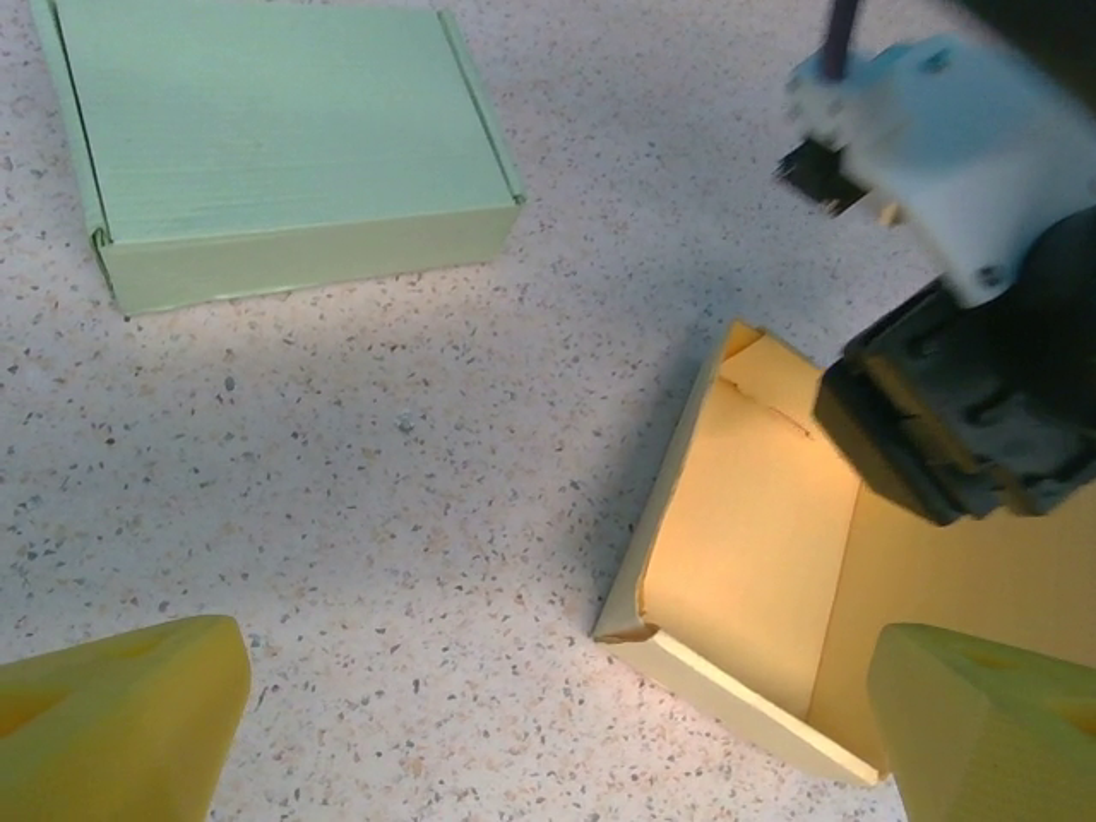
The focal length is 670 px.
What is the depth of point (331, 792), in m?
0.204
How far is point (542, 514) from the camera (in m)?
0.264
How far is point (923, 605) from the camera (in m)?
0.254
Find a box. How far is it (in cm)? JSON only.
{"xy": [264, 146], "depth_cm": 23.2}
